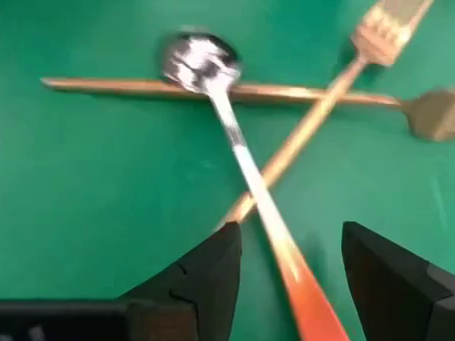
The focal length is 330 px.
Operator: how much to move the arm left or right and up or down so it lines up with the red handle near (313, 308)
In mm, please. Answer in a sentence.
Robot: In its own frame, the gripper should go toward the red handle near (313, 308) by 5 millimetres to the right and 16 millimetres down.
